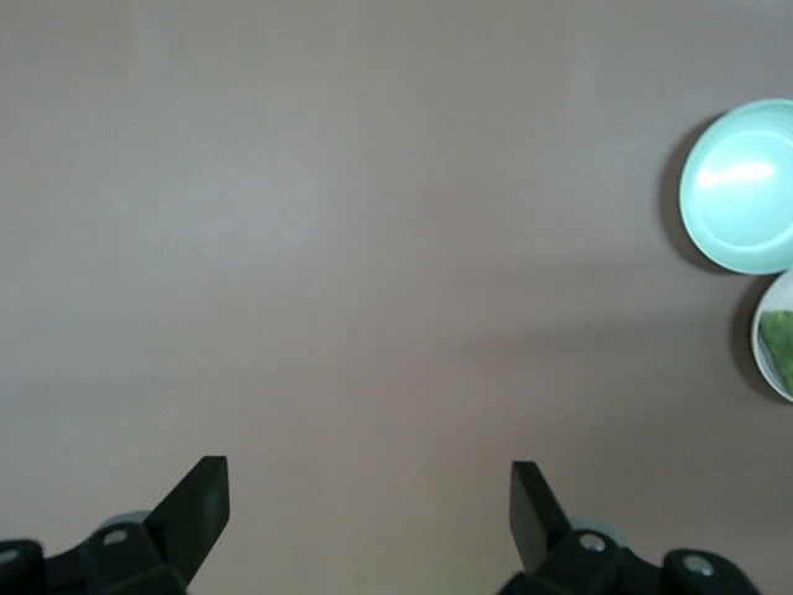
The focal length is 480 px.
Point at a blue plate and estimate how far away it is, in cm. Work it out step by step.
Position in the image: (736, 182)
Edges: (736, 109), (736, 270)
Size in pixels = 270 − 109 = 161 px
Actual size ≈ 18.8 cm
Distance from the camera = focal length × actual size / size in pixels = 480 × 18.8 / 161 = 56.0 cm
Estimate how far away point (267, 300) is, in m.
0.613
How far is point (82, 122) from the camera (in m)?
0.585
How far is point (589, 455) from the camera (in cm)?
63.5
